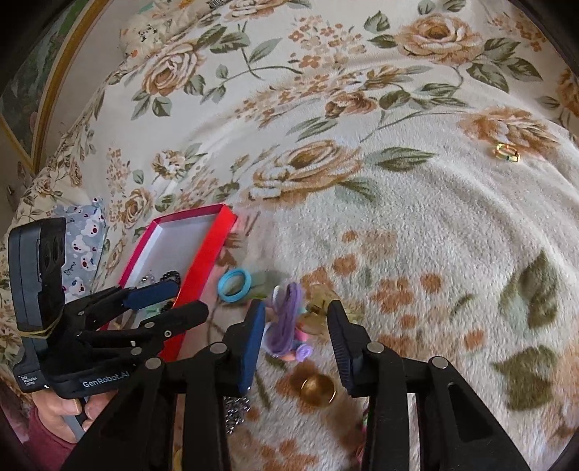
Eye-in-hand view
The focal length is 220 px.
Checking the point at (421, 259) against the point at (198, 276), the farther from the camera turns out to be the point at (198, 276).
Checking the point at (110, 246) against the point at (260, 271), the farther from the camera turns out to be the point at (110, 246).
Checking the point at (263, 245) against the point at (326, 94), the farther from the camera turns out to be the point at (326, 94).
The point at (198, 276) and the point at (263, 245) sit about 8.2 centimeters from each other.
Measured from the camera, the point at (179, 262) is 28.4 centimeters away.
Measured in 3D, the distance from the point at (260, 271) to the point at (110, 246) is 70.4 centimeters.
In the real scene, the point at (326, 94) and the point at (179, 262) are separated by 36.6 centimeters, point to point.
